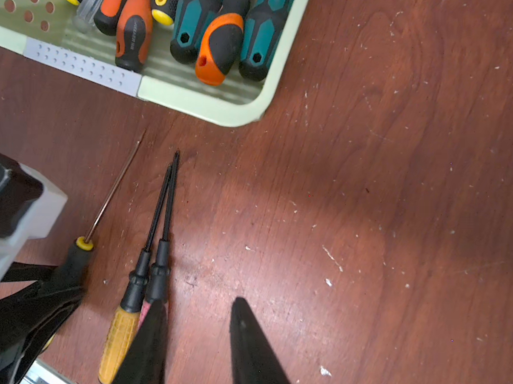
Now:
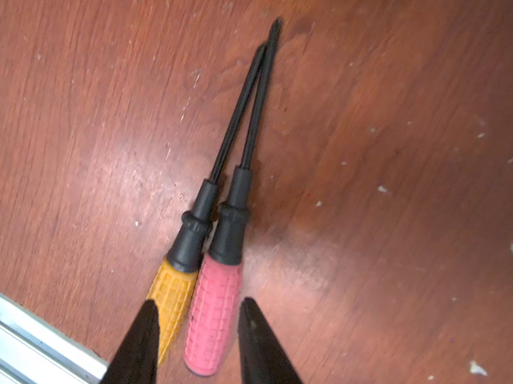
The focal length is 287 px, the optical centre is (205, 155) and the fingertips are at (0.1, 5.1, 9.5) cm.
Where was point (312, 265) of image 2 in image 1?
[214, 302]
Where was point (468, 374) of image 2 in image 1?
[320, 376]
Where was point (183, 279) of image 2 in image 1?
[129, 317]
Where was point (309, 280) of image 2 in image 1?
[213, 314]
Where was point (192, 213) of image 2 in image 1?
[136, 272]
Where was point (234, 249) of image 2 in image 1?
[162, 294]
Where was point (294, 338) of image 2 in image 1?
[209, 359]
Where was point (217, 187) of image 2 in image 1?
[150, 254]
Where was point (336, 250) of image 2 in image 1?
[227, 290]
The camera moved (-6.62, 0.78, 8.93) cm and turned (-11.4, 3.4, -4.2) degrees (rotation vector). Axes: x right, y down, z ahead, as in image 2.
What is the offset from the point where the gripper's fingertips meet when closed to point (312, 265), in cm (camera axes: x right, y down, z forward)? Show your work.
Match in image 1: (214, 302)
Lens distortion: small
Corrected for the turn = (214, 302) rotated by (11.4, -3.4, 4.2) degrees = (189, 236)
Parallax in x = 189 - 312 = -123 px
Pixels from centre = 189 - 205 = -16 px
Depth = (focal length * move right - pixels from centre * move ahead) / parallax = (287 * (-6.62) - (-16) * 8.93) / (-123) = (-1899.94 - (-142.88)) / (-123) = -1757.06 / (-123) = 14.3 cm
Right of the camera ~ 5.4 cm
Down from the camera ~ 5.1 cm
Offset = (right, down, depth) - fingertips = (5.4, 5.1, 14.3) - (0.1, 5.1, 9.5) = (5.3, 0.0, 4.8) cm
If I closed now, would that point be between the fingertips? no
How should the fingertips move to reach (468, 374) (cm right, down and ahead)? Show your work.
Match in image 1: (320, 376)
Lens distortion: small
Corrected for the turn = (320, 376) rotated by (11.4, -3.4, 4.2) degrees = (276, 299)
Parallax in x = 276 - 468 = -192 px
Pixels from centre = 276 - 205 = 71 px
Depth = (focal length * move right - pixels from centre * move ahead) / parallax = (287 * (-6.62) - 71 * 8.93) / (-192) = (-1899.94 - 634.03) / (-192) = -2533.97 / (-192) = 13.2 cm
Right of the camera ~ 12.2 cm
Down from the camera ~ 9.4 cm
Offset = (right, down, depth) - fingertips = (12.2, 9.4, 13.2) - (0.1, 5.1, 9.5) = (12.1, 4.3, 3.7) cm
If I closed now, would that point be between the fingertips? no
